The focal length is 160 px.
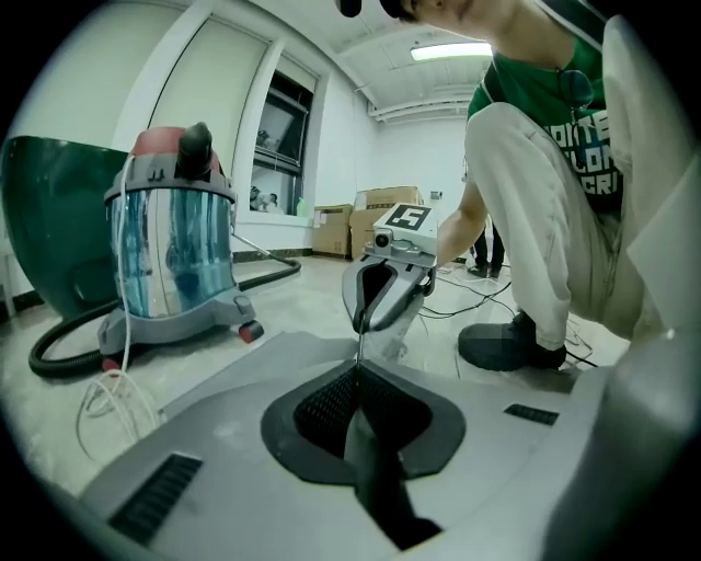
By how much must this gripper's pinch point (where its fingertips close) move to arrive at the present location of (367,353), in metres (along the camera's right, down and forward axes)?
(0.006, 0.008, 0.024)

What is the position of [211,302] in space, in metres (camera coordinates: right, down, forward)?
(-0.277, 0.041, 0.269)

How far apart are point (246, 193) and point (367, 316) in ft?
4.96

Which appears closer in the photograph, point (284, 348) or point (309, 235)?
point (284, 348)

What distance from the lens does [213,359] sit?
24.7cm

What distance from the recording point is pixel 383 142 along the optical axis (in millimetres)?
2426

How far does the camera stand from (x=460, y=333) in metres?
0.32

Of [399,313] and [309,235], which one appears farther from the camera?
[309,235]

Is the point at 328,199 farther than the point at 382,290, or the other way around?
the point at 328,199

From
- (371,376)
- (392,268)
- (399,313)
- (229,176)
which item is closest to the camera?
(371,376)

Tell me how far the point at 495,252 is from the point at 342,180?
6.474 ft

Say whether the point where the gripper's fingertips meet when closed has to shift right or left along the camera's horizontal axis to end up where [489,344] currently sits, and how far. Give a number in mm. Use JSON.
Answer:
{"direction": "right", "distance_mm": 261}

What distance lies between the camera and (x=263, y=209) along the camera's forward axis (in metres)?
1.56

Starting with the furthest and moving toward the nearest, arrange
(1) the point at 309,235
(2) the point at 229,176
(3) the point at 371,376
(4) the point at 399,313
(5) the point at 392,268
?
(1) the point at 309,235
(2) the point at 229,176
(5) the point at 392,268
(4) the point at 399,313
(3) the point at 371,376

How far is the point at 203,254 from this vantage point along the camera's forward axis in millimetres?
258

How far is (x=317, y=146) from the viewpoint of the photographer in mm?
1563

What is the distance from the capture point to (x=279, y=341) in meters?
0.34

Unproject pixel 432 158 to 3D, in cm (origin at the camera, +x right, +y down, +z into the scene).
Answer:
(129.7, -200.5, 213.1)

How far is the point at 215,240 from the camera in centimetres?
28.3

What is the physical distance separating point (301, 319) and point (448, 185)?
283.5 cm

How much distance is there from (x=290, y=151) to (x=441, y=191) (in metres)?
2.21

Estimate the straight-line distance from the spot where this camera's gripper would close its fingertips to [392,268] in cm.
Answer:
12.0

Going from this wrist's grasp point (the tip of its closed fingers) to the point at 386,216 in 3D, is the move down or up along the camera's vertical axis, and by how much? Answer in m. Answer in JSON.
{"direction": "up", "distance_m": 0.151}

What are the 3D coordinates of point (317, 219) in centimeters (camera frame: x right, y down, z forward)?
(-36.3, -66.2, 165.2)

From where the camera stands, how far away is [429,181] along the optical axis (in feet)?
7.35

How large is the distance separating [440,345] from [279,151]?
7.317ft

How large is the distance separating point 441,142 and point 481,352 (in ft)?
10.42
